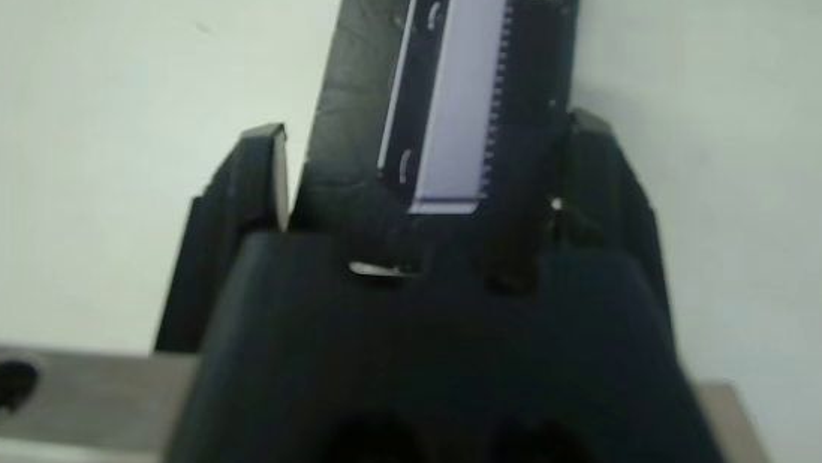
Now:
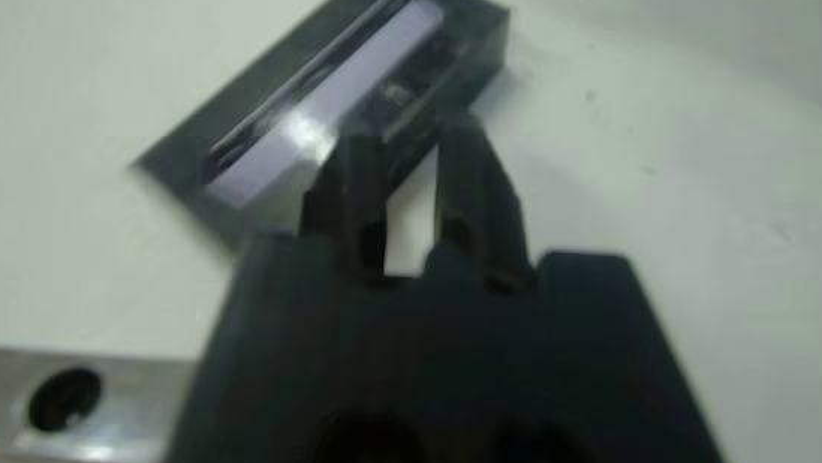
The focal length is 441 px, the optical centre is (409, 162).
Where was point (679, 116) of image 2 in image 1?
out of view
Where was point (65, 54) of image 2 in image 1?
[213, 109]
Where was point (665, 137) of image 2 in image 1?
out of view
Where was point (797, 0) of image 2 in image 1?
out of view
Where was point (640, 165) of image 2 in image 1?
[707, 7]
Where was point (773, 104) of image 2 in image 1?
out of view
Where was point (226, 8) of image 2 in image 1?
[331, 22]
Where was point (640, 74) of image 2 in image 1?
out of view
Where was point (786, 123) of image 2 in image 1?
out of view
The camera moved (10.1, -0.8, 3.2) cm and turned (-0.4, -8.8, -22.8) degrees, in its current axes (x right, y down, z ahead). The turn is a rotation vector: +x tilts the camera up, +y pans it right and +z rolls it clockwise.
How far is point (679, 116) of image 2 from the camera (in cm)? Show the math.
In image 1: out of view, so can't triangulate
Estimated depth: about 13.9 cm
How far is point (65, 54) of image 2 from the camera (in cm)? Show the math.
In image 1: (213, 109)
Lens distortion: small
With the camera's turn undone = (213, 109) rotated by (0.4, 8.8, 22.8) degrees = (322, 53)
Disparity in x = 322 - 65 = 257 px
Pixels from centre = 322 - 409 = -87 px
Depth = (focal length * move right - pixels from centre * move ahead) / disparity = (441 * 10.1 - (-87) * 3.2) / 257 = (4454.1 - (-278.4)) / 257 = 4732.5 / 257 = 18.4 cm
